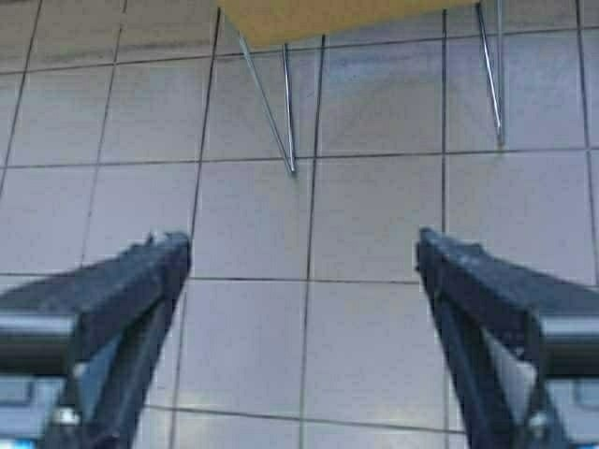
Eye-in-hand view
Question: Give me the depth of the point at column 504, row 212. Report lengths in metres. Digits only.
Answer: 1.260

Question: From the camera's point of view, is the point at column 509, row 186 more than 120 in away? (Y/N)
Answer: N

